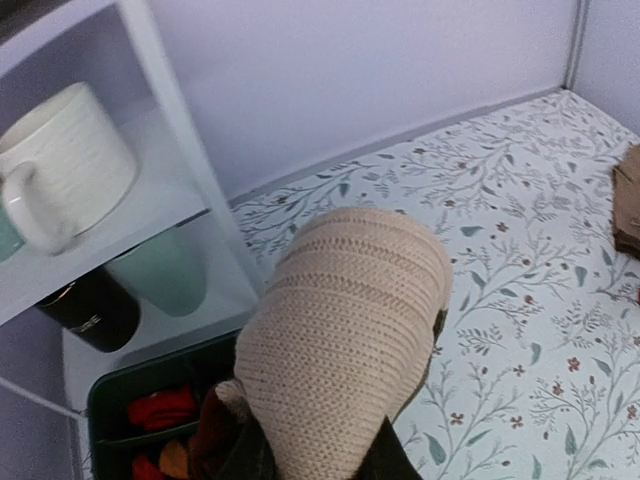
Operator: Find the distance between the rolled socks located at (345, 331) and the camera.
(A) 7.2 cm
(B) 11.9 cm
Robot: (A)
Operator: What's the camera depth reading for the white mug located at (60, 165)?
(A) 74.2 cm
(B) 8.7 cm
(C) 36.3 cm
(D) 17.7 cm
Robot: (D)
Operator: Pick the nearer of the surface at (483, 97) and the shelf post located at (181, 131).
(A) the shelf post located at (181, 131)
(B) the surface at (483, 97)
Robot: (A)
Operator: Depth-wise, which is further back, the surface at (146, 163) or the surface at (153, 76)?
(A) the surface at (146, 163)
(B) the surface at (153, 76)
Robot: (A)
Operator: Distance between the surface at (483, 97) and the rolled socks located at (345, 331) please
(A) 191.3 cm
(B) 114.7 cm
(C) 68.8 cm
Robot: (C)
